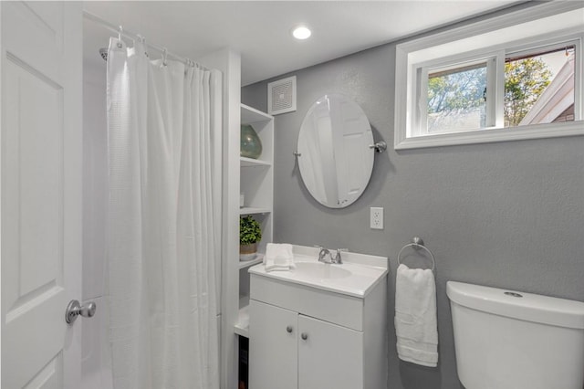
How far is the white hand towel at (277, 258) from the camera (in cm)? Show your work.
Endpoints: (263, 258), (294, 258)
Physical span ≈ 18.5 cm
Span in the image = 294 − 263 = 31 px
Focal length ≈ 260 px
Distance = focal length × physical span ÷ span in the image = 260 × 18.5 ÷ 31 = 155.2 cm
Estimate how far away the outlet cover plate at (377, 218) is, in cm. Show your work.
Endpoints: (376, 206), (376, 229)
Physical span ≈ 13.8 cm
Span in the image = 229 − 206 = 23 px
Distance = focal length × physical span ÷ span in the image = 260 × 13.8 ÷ 23 = 156.0 cm
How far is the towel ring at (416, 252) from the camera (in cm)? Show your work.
Endpoints: (397, 258), (434, 258)
Physical span ≈ 20.7 cm
Span in the image = 434 − 397 = 37 px
Distance = focal length × physical span ÷ span in the image = 260 × 20.7 ÷ 37 = 145.5 cm
